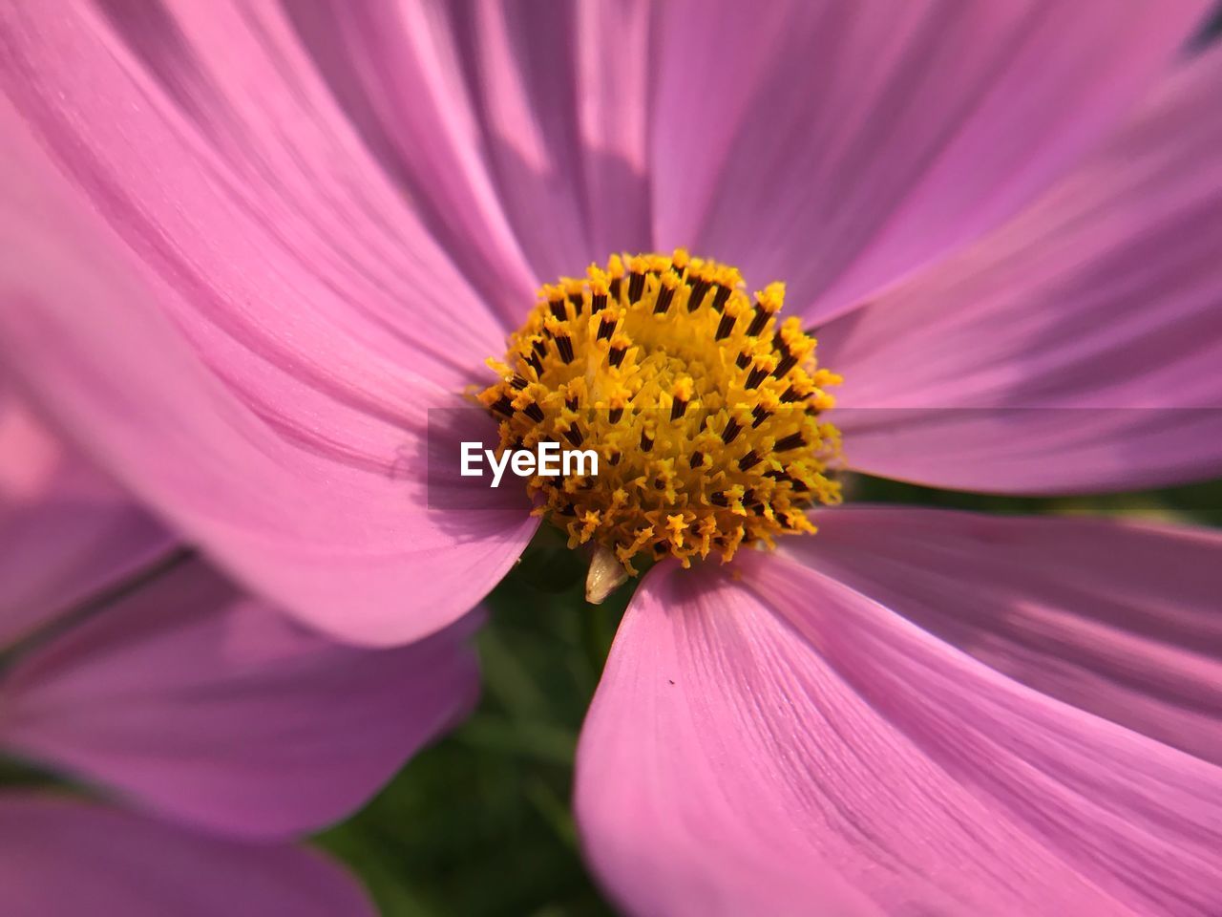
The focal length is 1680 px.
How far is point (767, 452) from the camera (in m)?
0.068
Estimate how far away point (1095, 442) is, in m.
0.072
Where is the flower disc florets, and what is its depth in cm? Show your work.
Position in the image: (670, 409)
Edges: (516, 332), (838, 492)
Apparent size = sqrt((838 - 516)^2 + (492 - 332)^2) = 360 px
True size ≈ 1.4 cm
Distance = focal length * true size / apparent size = 1680 * 1.4 / 360 = 6.5 cm
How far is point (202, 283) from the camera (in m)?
0.061
